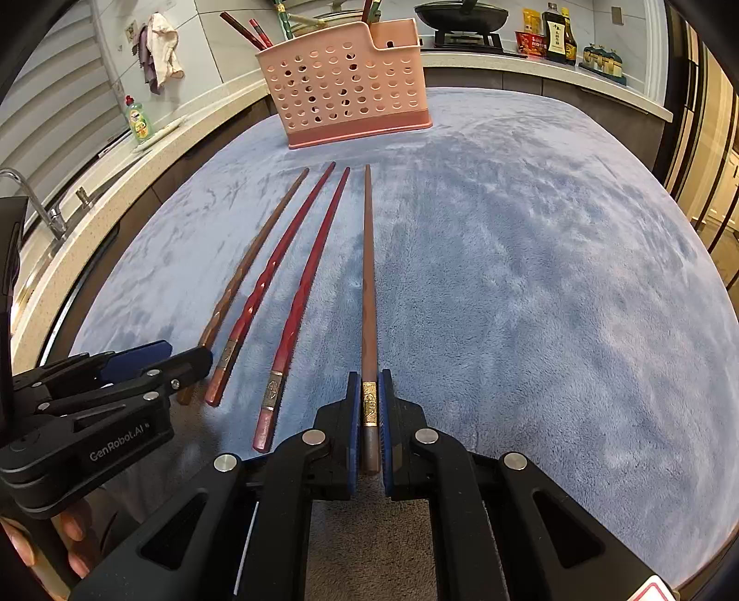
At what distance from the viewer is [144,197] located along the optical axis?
1.164ft

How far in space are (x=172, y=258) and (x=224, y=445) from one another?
204 millimetres

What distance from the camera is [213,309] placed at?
0.174 m

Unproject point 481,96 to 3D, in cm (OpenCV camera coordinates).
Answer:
(18.6, -36.0, 35.5)

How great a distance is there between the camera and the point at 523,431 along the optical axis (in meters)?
0.097

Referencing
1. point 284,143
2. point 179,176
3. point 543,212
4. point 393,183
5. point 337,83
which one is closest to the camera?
point 543,212

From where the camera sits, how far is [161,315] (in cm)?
18.4

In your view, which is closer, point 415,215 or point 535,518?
point 535,518

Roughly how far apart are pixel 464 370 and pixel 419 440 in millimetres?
56

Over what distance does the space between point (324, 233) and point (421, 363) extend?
0.114 m

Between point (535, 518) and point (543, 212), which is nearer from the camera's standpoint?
point (535, 518)

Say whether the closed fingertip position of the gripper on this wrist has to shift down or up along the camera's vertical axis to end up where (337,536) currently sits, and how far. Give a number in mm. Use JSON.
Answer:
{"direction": "down", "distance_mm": 53}

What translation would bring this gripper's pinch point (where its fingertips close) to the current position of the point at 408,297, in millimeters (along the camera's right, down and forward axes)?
(18, -43, 18)

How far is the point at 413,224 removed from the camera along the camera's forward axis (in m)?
0.180

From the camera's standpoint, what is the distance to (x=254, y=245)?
0.662 ft

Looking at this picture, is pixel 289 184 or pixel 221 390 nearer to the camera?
pixel 221 390

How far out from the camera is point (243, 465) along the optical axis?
0.062 metres

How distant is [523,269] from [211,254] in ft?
0.764

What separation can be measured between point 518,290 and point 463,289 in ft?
0.100

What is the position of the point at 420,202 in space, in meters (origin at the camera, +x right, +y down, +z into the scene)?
(0.035, -0.077, 0.192)

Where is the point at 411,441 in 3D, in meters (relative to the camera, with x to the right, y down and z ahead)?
(0.011, 0.036, 0.072)

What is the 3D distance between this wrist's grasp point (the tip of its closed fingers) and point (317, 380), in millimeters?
27

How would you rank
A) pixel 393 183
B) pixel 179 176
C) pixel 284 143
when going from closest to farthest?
pixel 393 183 → pixel 284 143 → pixel 179 176

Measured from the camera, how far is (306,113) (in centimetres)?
27.6

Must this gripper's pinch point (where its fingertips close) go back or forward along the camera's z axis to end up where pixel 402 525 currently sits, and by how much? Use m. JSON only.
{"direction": "back", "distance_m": 0.043}

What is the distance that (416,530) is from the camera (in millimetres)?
84

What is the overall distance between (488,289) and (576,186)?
149 millimetres
